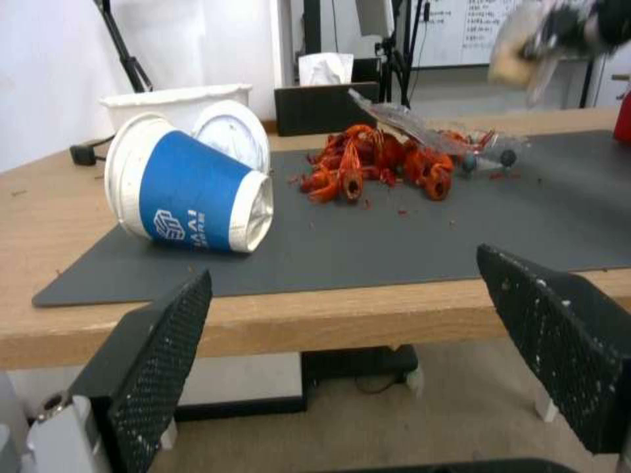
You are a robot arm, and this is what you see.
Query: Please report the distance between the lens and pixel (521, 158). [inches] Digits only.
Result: 18.9
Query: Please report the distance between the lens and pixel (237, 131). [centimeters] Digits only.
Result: 33.3
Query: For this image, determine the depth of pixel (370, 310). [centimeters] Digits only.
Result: 21.0
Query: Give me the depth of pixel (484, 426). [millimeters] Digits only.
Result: 1037
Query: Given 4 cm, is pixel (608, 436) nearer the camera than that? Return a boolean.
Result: false
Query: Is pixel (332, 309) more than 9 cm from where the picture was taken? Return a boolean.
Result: true
